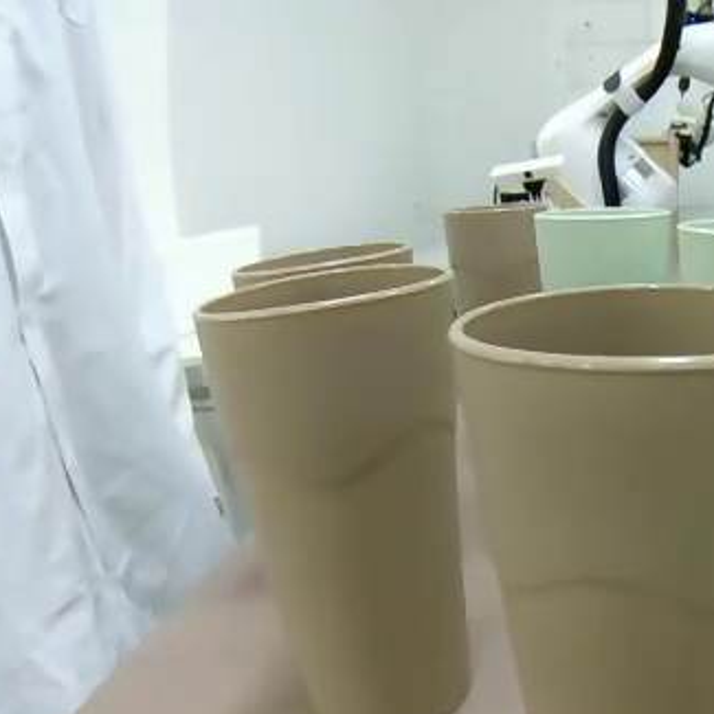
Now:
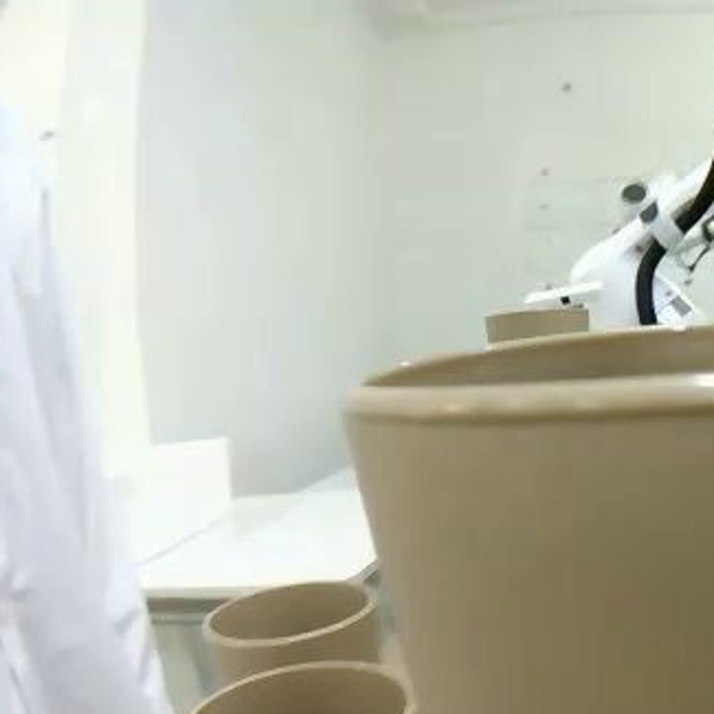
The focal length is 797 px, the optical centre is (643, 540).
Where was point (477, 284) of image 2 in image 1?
[519, 96]
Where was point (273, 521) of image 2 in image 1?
hidden
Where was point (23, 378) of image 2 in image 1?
[68, 90]
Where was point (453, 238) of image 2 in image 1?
[496, 50]
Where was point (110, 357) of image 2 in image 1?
[143, 159]
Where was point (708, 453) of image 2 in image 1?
moved
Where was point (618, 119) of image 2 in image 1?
out of view
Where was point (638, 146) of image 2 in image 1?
out of view
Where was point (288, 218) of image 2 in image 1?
[327, 27]
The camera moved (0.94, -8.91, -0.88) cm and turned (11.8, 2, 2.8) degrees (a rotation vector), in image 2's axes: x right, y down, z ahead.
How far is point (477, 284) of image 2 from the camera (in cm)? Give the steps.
In image 1: (519, 96)
Lens distortion: too large to triangulate
Estimated depth ~ 330.4 cm
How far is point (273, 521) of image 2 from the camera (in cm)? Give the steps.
In image 1: hidden, so can't triangulate
Estimated depth ~ 129.3 cm
